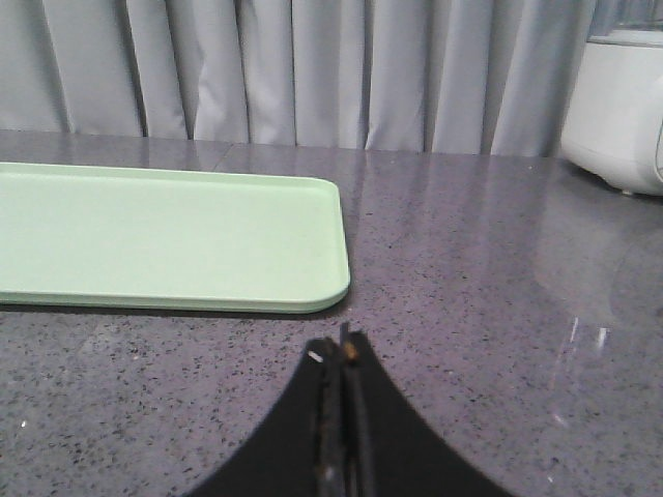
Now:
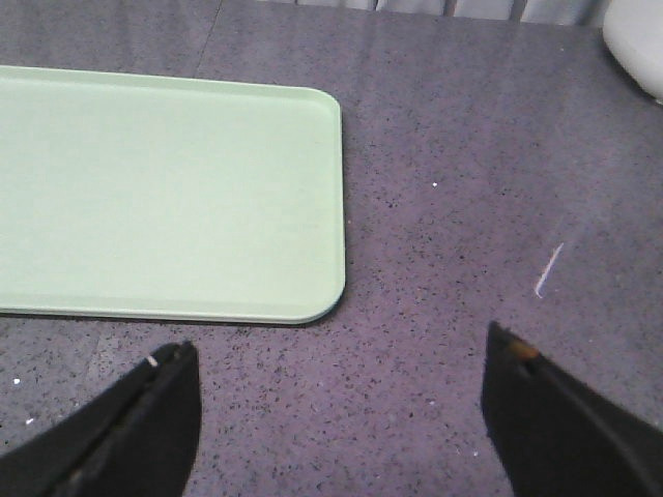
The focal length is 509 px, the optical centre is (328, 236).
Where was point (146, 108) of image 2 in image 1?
[162, 191]
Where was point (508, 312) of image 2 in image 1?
[518, 312]
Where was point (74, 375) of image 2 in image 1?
[66, 350]
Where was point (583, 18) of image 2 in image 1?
[545, 152]
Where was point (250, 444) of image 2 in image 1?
[253, 401]
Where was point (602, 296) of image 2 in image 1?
[611, 303]
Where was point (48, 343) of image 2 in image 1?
[43, 328]
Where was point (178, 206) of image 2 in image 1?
[186, 243]
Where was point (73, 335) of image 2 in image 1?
[70, 323]
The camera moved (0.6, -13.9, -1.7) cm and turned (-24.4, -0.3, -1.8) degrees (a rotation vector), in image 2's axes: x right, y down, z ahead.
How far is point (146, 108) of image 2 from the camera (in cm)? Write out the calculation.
Same point in image 1: (162, 191)
Lens distortion: small
With the camera's turn undone = (162, 191) rotated by (24.4, 0.3, 1.8) degrees = (146, -57)
Shift in y = -57 - 108 = -165 px
Pixels from centre = -57 - 236 = -293 px
Depth = (focal length * move down - pixels from centre * move ahead) / shift = (509 * (-13.9) - (-293) * (-1.7)) / (-165) = (-7075.1 - 498.1) / (-165) = -7573.2 / (-165) = 45.9 cm
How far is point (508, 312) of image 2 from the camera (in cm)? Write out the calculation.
Same point in image 1: (518, 312)
Lens distortion: small
With the camera's turn undone = (518, 312) rotated by (24.4, 0.3, 1.8) degrees = (527, 97)
Shift in y = 97 - 312 = -215 px
Pixels from centre = 97 - 236 = -139 px
Depth = (focal length * move down - pixels from centre * move ahead) / shift = (509 * (-13.9) - (-139) * (-1.7)) / (-215) = (-7075.1 - 236.3) / (-215) = -7311.4 / (-215) = 34.0 cm
